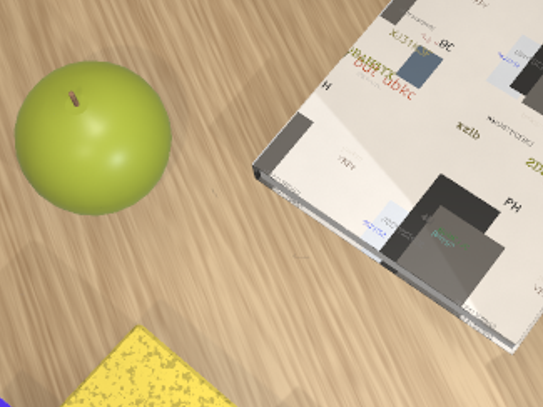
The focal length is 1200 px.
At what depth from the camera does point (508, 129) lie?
0.573 m

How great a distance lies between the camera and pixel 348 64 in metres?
0.595

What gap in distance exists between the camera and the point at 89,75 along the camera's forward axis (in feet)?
1.803

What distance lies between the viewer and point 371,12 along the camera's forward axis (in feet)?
2.053

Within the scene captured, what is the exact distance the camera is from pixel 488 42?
0.592 m

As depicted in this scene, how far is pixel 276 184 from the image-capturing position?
585 millimetres

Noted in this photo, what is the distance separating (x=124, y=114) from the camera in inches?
21.37

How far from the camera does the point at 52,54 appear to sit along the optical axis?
2.077ft
